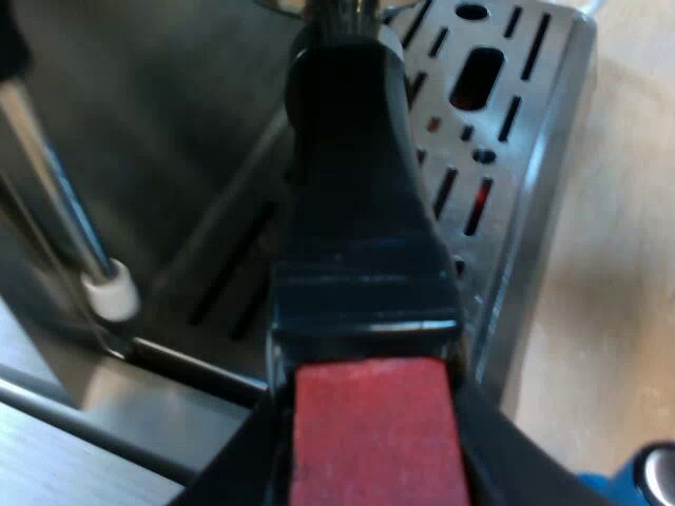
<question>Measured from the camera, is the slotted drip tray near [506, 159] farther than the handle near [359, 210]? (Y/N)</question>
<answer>Y</answer>
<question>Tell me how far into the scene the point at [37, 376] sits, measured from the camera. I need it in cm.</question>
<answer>around 19.8cm</answer>
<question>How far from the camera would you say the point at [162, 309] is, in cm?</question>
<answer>around 22.2cm</answer>
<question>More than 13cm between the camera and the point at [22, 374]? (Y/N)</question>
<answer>Y</answer>
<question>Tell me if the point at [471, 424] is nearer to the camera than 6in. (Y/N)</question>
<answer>Y</answer>
